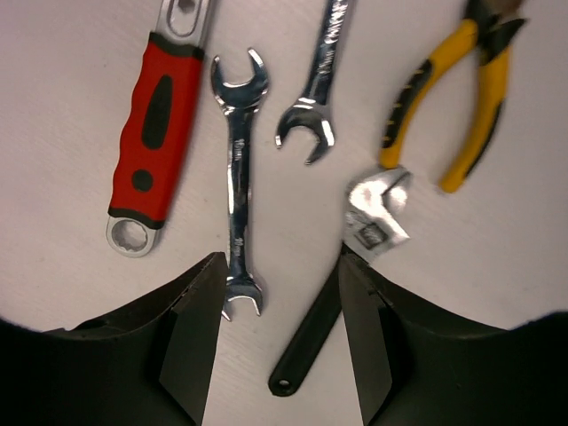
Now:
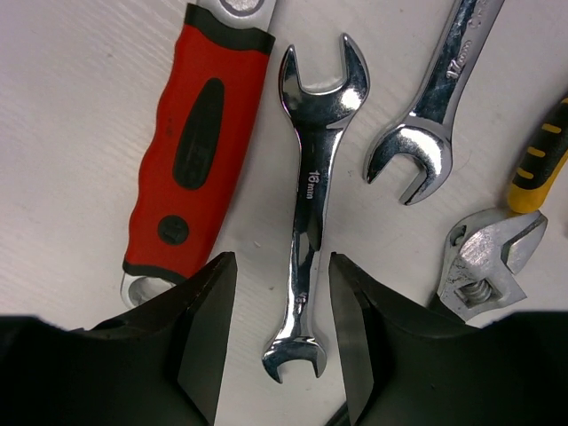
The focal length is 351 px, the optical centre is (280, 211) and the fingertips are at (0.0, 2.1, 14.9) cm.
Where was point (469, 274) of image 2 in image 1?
[361, 219]
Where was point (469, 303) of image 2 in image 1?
[368, 245]
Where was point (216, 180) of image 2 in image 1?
[171, 144]
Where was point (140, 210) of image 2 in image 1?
[120, 167]
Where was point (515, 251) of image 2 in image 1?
[391, 199]
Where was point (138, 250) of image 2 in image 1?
[119, 198]
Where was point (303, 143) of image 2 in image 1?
[229, 120]
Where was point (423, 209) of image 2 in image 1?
[322, 169]
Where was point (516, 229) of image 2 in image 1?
[388, 181]
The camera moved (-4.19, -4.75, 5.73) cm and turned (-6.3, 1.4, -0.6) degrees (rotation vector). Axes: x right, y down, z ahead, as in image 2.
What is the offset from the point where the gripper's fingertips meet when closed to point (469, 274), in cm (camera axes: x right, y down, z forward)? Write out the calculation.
In image 1: (361, 219)
Lens distortion: small
Corrected for the turn = (361, 219) rotated by (6.3, -1.4, 0.6) degrees = (352, 181)
Disparity in x = 352 − 469 = -117 px
Pixels from centre = 352 − 280 = 72 px
Depth = (focal length × move right − pixels from centre × move ahead) ÷ disparity = (351 × (-4.19) − 72 × 5.73) ÷ (-117) = (-1470.69 − 412.56) ÷ (-117) = -1883.25 ÷ (-117) = 16.1 cm
Right of the camera = (x − centre x) × depth ÷ focal length = (469 − 280) × 16.1 ÷ 351 = 8.7 cm
Down from the camera = (y − centre y) × depth ÷ focal length = (274 − 211) × 16.1 ÷ 351 = 2.9 cm
From the fingertips = (right, down, depth) − fingertips = (8.7, 2.9, 16.1) − (0.0, 2.1, 14.9) = (8.7, 0.8, 1.2) cm
Between the fingers? no
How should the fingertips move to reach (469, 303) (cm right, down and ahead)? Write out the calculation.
In image 1: (368, 245)
Lens distortion: small
Corrected for the turn = (368, 245) rotated by (6.3, -1.4, 0.6) degrees = (358, 207)
Disparity in x = 358 − 469 = -111 px
Pixels from centre = 358 − 280 = 78 px
Depth = (focal length × move right − pixels from centre × move ahead) ÷ disparity = (351 × (-4.19) − 78 × 5.73) ÷ (-111) = (-1470.69 − 446.94) ÷ (-111) = -1917.63 ÷ (-111) = 17.3 cm
Right of the camera = (x − centre x) × depth ÷ focal length = (469 − 280) × 17.3 ÷ 351 = 9.3 cm
Down from the camera = (y − centre y) × depth ÷ focal length = (303 − 211) × 17.3 ÷ 351 = 4.5 cm
From the fingertips = (right, down, depth) − fingertips = (9.3, 4.5, 17.3) − (0.0, 2.1, 14.9) = (9.3, 2.4, 2.4) cm
Between the fingers? no
